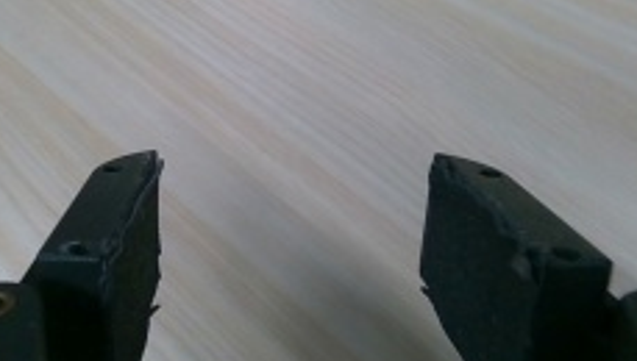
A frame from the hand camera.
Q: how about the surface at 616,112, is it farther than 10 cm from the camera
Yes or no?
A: yes
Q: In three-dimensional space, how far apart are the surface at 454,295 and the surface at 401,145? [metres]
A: approximately 0.057 m
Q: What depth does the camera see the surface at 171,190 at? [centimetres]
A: approximately 14.4 cm
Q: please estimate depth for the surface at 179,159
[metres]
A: approximately 0.147 m
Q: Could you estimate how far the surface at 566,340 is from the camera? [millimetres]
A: approximately 74 mm
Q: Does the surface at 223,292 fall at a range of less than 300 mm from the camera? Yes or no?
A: yes
